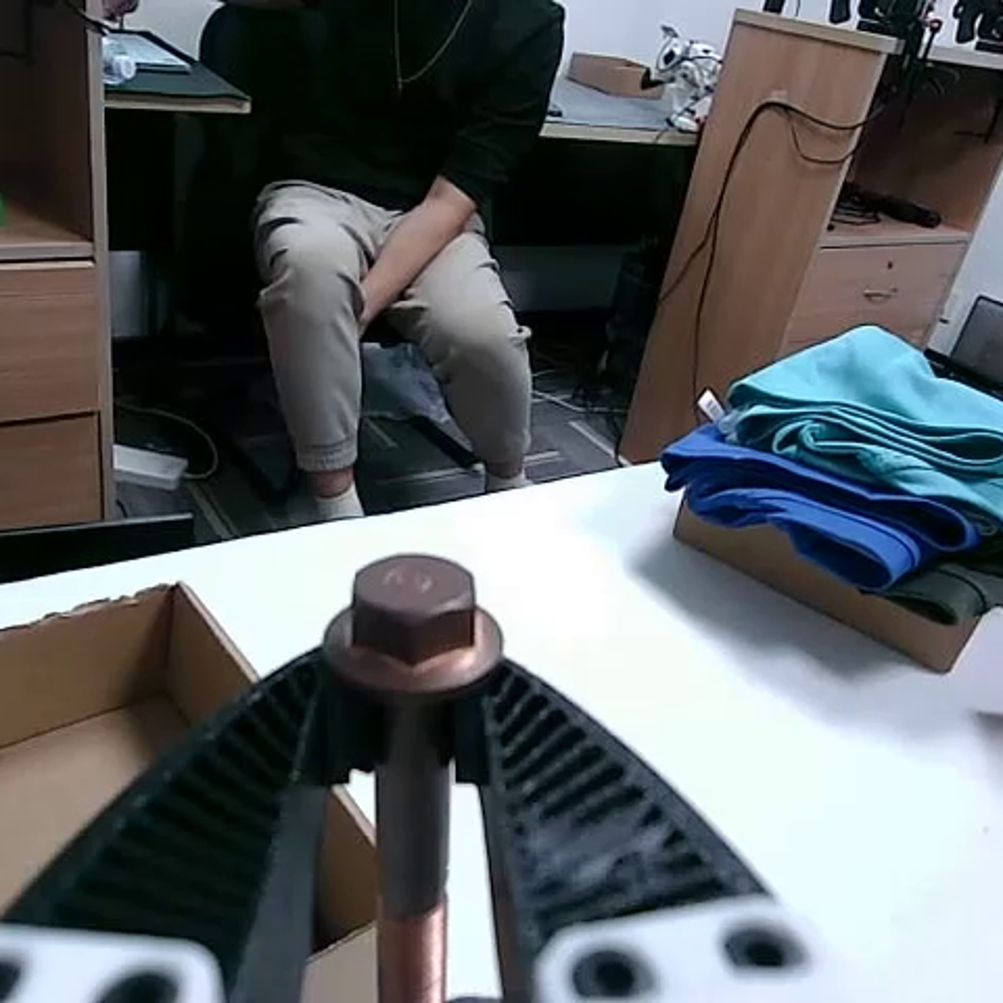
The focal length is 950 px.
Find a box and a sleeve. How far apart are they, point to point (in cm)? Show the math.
Box: pixel (759, 552), depth: about 46.2 cm
Sleeve: pixel (504, 124), depth: about 135.5 cm
Gap in the image plane: about 55.5 cm
Depth gap = 135.5 - 46.2 = 89.3 cm
Straight-line distance = sqrt(gap in the image plane^2 + depth gap^2) = sqrt(55.5^2 + 89.3^2) = 105.1 cm
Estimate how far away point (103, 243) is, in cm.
97.2
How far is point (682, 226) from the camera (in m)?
1.669
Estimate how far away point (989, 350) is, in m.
2.324
